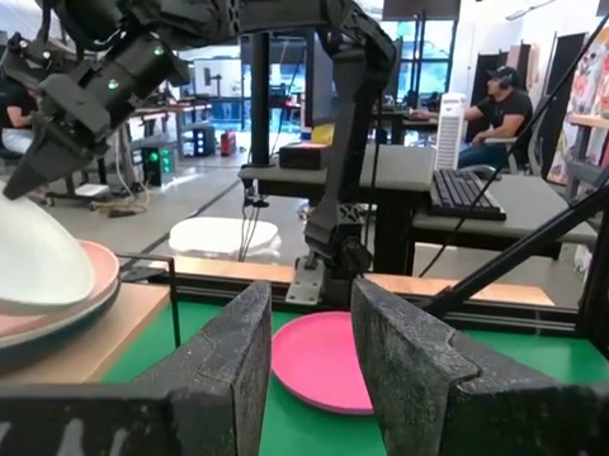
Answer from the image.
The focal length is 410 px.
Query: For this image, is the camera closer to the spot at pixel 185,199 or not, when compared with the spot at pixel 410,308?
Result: No
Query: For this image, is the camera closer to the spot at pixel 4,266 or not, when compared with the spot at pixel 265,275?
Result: Yes
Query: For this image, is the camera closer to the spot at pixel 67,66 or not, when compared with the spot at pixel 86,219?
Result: Yes
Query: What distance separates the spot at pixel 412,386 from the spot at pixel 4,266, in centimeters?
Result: 33.1
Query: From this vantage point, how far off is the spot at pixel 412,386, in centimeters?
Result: 7.1
